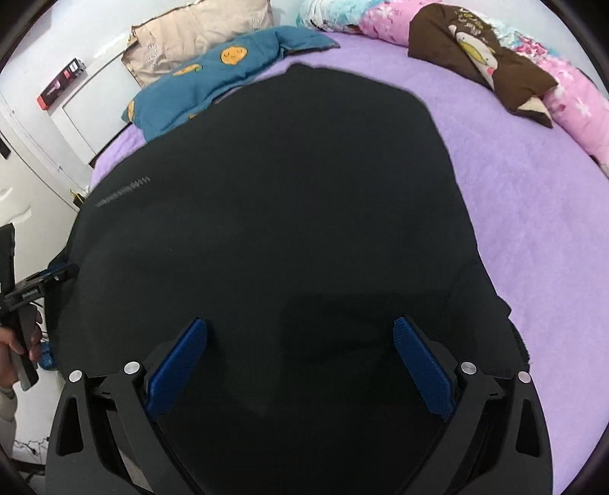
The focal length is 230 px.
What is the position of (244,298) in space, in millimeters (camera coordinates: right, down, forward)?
(-30, 24, 121)

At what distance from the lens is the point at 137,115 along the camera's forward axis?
49.3cm

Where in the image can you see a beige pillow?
(198, 34)

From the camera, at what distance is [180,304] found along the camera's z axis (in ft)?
0.400

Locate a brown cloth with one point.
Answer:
(475, 50)

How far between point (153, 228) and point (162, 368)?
109 mm

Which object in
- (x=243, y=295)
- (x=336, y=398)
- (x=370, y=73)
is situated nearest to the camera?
(x=336, y=398)

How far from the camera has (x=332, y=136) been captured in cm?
14.3

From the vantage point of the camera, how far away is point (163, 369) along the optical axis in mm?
68

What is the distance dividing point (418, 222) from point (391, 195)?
0.92 inches

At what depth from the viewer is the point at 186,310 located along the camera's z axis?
120 millimetres

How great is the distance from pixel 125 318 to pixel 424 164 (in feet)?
0.759

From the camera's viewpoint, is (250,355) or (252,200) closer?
(250,355)

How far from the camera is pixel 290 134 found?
0.147 metres

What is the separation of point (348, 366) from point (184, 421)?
0.095 meters

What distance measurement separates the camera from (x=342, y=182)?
0.135 meters

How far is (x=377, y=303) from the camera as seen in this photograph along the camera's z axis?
117 mm

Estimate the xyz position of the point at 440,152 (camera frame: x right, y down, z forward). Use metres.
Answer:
(0.107, -0.077, 0.141)

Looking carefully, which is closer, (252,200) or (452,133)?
(252,200)

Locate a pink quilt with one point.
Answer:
(571, 99)
